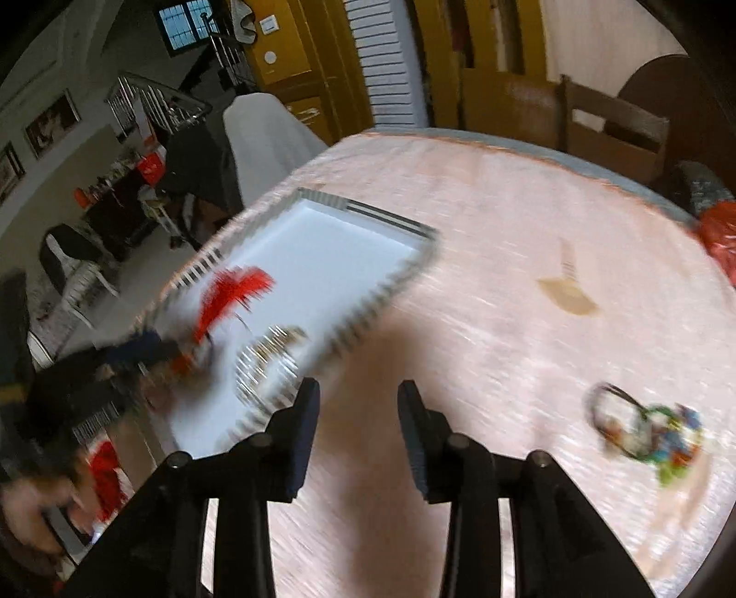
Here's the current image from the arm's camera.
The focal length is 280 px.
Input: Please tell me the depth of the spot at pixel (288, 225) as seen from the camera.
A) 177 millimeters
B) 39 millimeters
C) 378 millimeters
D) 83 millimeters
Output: C
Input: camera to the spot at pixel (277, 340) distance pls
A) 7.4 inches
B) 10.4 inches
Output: B
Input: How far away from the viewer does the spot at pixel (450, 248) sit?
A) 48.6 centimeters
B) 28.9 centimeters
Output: B
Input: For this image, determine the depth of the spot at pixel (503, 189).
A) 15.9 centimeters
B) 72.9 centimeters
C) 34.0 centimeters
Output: C
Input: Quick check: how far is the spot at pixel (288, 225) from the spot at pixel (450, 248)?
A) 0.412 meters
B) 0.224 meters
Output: B
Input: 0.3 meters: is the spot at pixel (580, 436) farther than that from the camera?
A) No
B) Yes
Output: A
